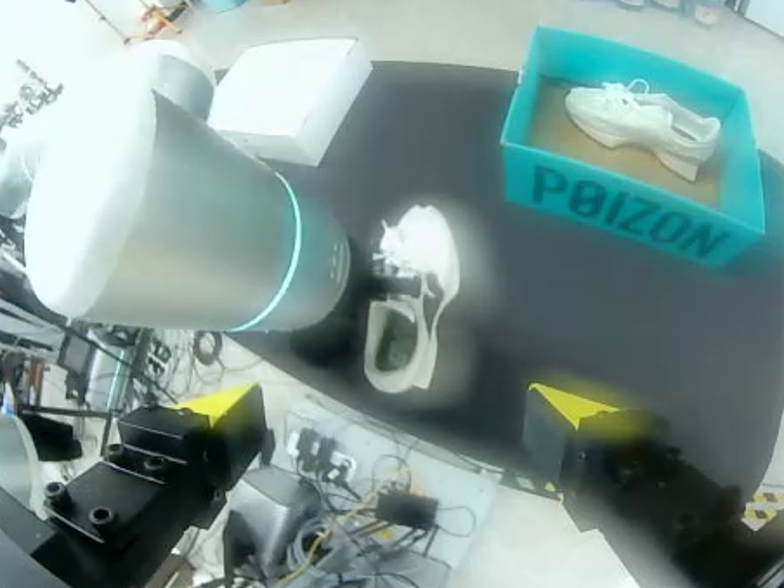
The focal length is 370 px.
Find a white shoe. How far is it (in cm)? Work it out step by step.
Position in the image: (417, 252)
Edge pixels: (403, 391), (424, 206)
Apparent span = √((424 - 403)² + (391 - 206)²) = 186 px
Real span ≈ 27.8 cm
Depth = focal length × real span / apparent span = 370 × 27.8 / 186 = 55.3 cm
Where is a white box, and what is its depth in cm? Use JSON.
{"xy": [281, 104], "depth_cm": 68.7}
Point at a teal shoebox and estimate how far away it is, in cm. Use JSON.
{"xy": [706, 219], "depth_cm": 35.4}
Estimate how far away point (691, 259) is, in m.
0.45
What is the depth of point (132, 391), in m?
1.61
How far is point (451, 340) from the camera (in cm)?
54.1
